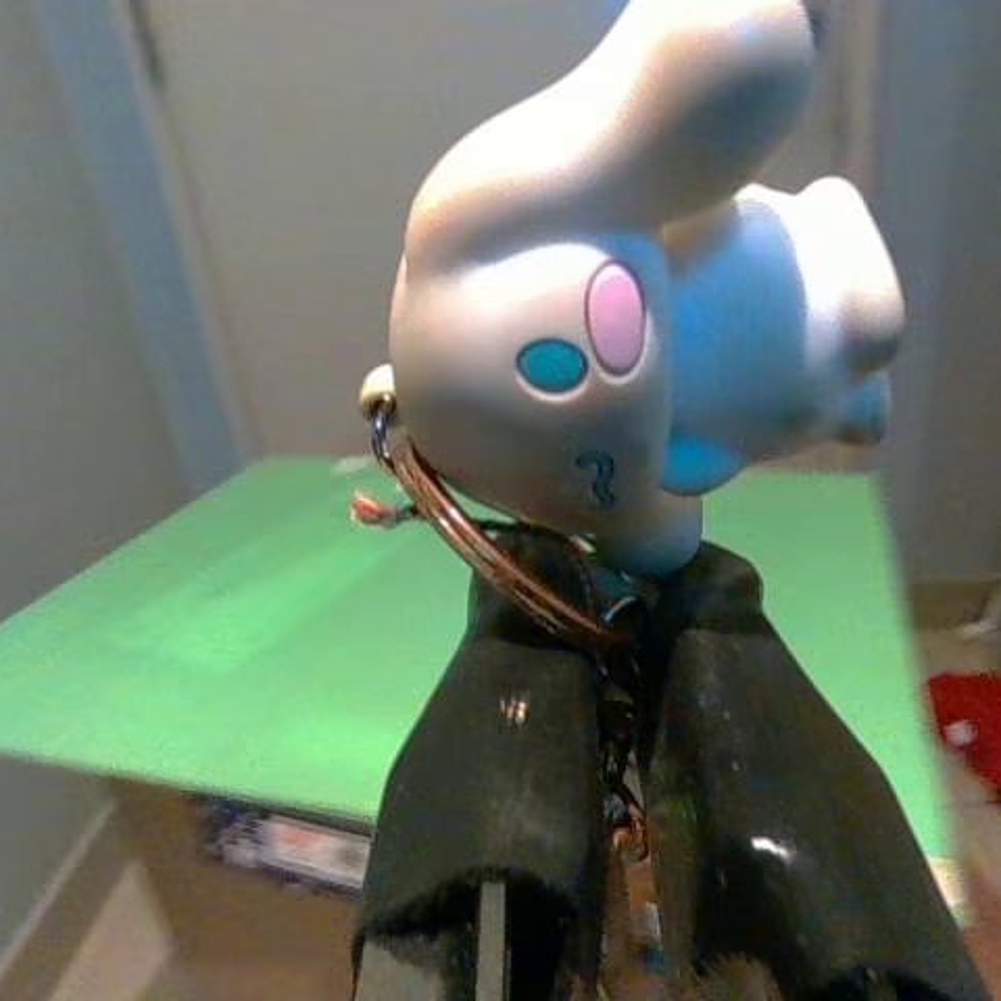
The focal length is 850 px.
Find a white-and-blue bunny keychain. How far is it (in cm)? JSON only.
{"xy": [635, 313], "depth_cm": 7.3}
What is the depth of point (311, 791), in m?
0.428
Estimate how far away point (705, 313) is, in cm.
7.9
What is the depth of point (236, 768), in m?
0.449
